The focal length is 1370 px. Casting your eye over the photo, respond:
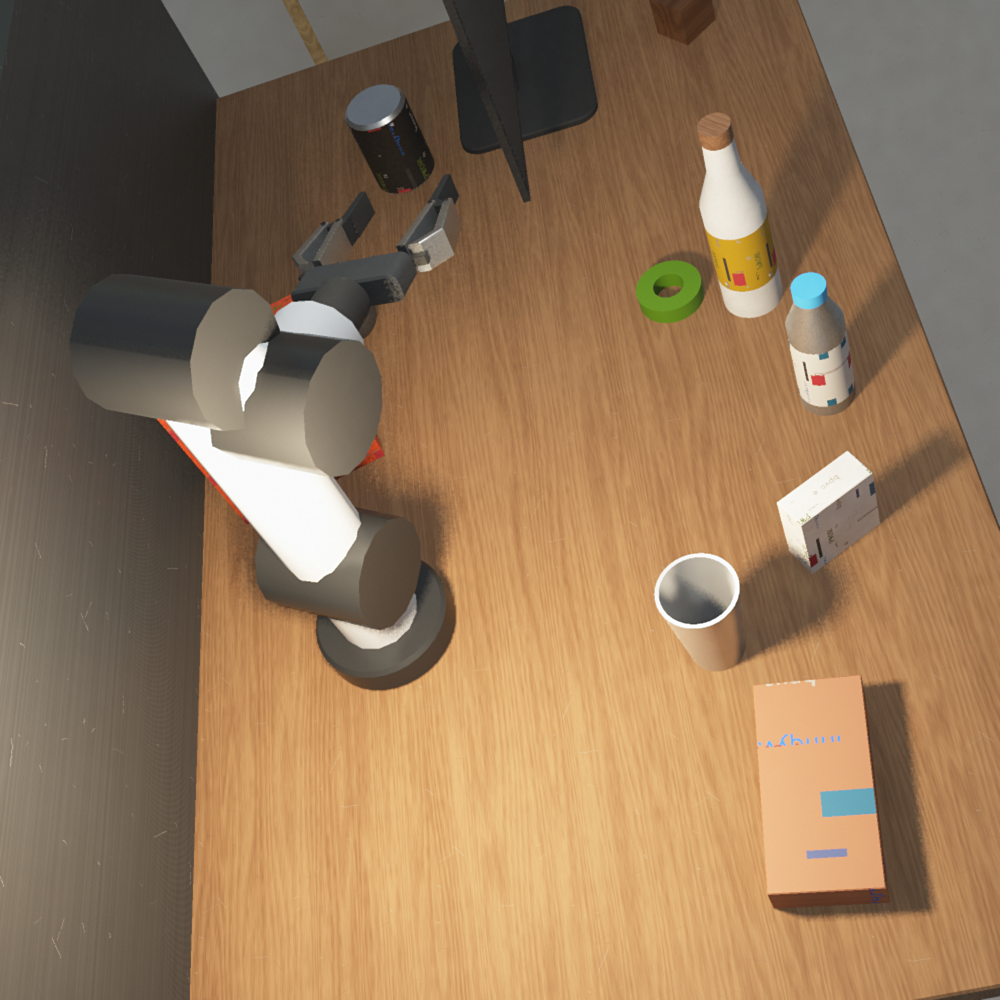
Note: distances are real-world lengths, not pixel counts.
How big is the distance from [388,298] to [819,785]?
508 millimetres

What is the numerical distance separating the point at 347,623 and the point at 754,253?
0.520 m

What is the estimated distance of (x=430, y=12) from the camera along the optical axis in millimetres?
3281

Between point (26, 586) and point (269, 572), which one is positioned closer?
point (26, 586)

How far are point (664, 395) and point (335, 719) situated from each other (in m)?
0.450

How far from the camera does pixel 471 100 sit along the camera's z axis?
1.684 meters

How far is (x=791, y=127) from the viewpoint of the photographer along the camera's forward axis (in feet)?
4.949

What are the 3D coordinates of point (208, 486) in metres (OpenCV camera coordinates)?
(-0.315, -0.015, 1.481)

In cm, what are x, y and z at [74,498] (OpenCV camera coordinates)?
(-37.1, -0.1, 119.6)

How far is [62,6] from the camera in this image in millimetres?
1445

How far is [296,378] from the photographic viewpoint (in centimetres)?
94.3

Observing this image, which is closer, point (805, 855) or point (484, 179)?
point (805, 855)

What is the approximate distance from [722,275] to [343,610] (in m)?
0.506

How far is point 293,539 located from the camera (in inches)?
43.57

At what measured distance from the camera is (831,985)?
3.337ft

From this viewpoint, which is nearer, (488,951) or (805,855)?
(805,855)

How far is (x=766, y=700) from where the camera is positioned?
1.115 m
